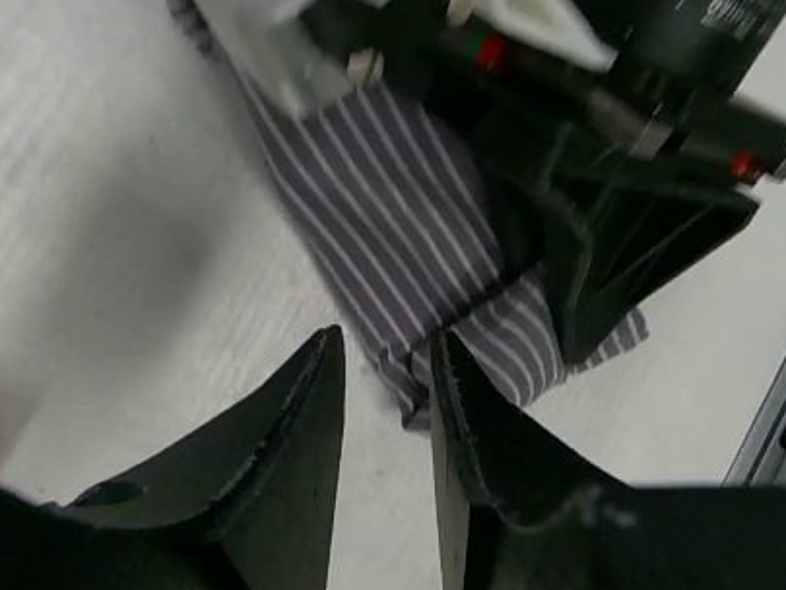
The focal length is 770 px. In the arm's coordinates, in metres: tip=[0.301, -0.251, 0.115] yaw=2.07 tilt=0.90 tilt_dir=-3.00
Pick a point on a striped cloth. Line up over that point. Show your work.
Striped cloth: at (377, 183)
Where the gripper would land: (278, 291)
Offset right in the picture ≈ 0.031 m
Offset up in the picture ≈ 0.034 m
Picture right, in the arm's axes = (cos(yaw), sin(yaw)) = (cos(2.07), sin(2.07)) = (-0.479, 0.878)
Picture up, in the arm's axes = (-sin(yaw), cos(yaw)) = (-0.878, -0.479)
Move = offset right × picture right + offset up × picture up = 0.031 × (-0.479, 0.878) + 0.034 × (-0.878, -0.479) = (-0.045, 0.011) m
New position = tip + move = (0.301, -0.251) + (-0.045, 0.011) = (0.256, -0.240) m
Length of the move = √((-0.045)² + 0.011²) = 0.046 m
Lined up before the move (within 0.02 m)? 0.046 ≥ 0.02, so no
